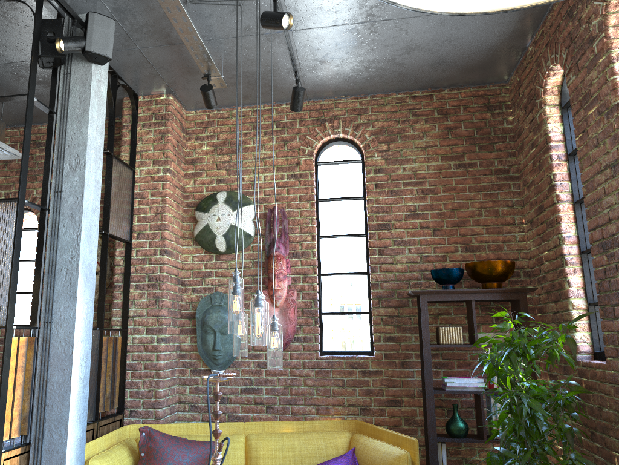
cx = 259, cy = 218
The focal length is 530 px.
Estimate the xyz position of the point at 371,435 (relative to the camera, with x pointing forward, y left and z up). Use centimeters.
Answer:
(369, -78, -150)

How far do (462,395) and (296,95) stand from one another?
7.99ft

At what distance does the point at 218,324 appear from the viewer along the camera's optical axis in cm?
415

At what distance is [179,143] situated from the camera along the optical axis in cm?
451

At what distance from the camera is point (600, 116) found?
268 cm

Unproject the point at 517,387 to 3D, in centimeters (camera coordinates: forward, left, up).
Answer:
(264, -128, -84)

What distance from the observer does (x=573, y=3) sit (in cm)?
295

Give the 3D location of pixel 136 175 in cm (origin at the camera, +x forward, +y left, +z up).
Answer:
(428, 99, 35)

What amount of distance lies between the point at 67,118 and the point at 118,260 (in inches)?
53.6

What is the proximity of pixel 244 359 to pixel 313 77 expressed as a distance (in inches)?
89.1

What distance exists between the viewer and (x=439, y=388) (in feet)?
12.2

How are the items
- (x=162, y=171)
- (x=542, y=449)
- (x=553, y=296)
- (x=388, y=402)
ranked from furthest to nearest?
1. (x=162, y=171)
2. (x=388, y=402)
3. (x=553, y=296)
4. (x=542, y=449)

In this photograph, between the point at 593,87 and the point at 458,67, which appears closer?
the point at 593,87

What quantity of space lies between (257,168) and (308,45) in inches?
45.9

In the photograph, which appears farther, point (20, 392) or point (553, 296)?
point (553, 296)

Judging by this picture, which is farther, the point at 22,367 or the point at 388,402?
the point at 388,402

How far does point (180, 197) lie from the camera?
14.7 feet

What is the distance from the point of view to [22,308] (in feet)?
15.6

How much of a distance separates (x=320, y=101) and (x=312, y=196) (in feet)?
2.72

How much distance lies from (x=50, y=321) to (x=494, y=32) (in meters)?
3.30

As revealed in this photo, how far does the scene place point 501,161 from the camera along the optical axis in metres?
4.11

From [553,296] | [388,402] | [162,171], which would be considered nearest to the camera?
[553,296]

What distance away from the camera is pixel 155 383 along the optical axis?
390cm
